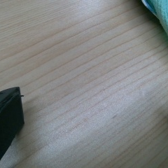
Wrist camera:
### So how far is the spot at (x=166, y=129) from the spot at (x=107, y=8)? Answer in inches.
4.5

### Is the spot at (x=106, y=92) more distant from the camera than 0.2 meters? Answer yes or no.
No

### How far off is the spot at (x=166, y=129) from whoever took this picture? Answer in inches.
3.7

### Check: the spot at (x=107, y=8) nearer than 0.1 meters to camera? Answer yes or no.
No

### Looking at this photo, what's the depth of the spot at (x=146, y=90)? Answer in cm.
10.7

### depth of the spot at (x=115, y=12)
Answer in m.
0.141

